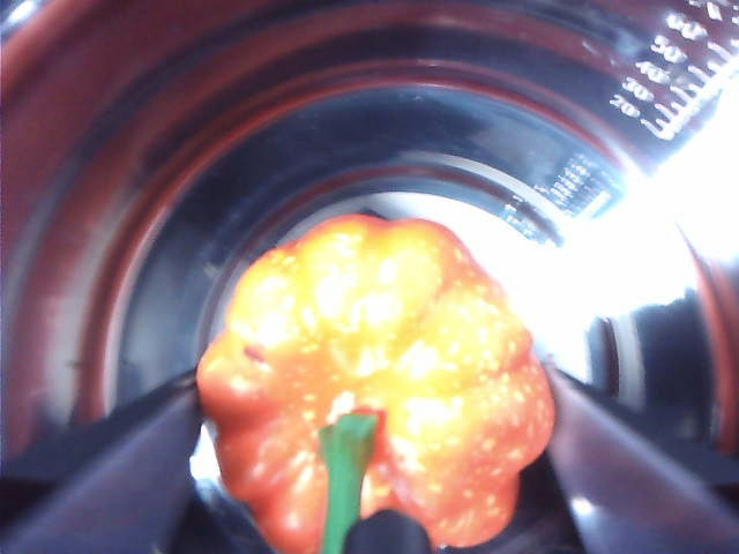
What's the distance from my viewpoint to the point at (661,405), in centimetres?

about 15 centimetres

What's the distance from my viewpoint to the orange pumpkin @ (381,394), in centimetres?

about 10 centimetres

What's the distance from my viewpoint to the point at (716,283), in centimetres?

about 14 centimetres

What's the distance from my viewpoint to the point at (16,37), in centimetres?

about 11 centimetres

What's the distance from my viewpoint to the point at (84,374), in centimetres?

about 15 centimetres

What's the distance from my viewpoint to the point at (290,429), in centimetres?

about 11 centimetres

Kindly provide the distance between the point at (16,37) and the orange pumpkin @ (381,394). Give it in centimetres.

about 10 centimetres

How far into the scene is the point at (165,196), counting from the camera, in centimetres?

about 16 centimetres

